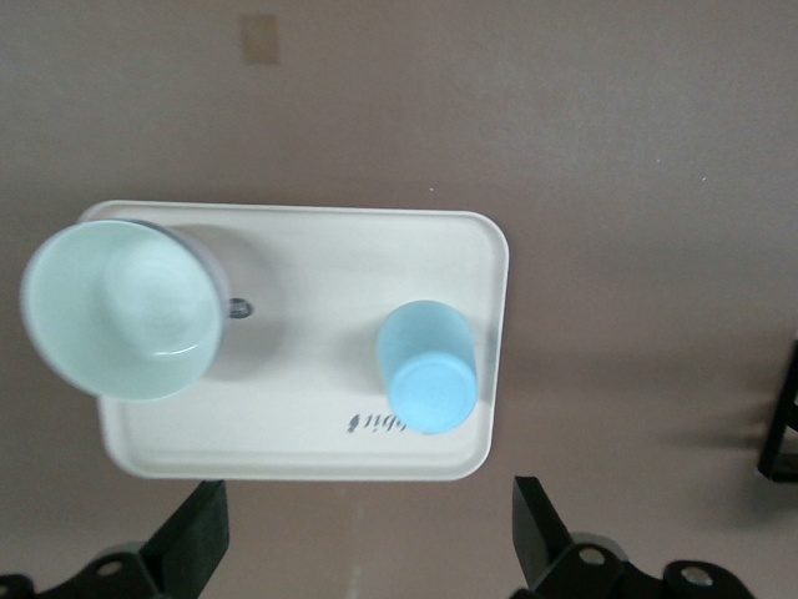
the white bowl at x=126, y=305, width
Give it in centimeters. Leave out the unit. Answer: 12.3
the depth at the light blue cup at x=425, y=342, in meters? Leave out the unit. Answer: 0.301
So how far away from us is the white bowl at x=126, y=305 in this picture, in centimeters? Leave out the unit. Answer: 33.9
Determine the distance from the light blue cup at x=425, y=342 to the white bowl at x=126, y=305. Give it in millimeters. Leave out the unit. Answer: 214
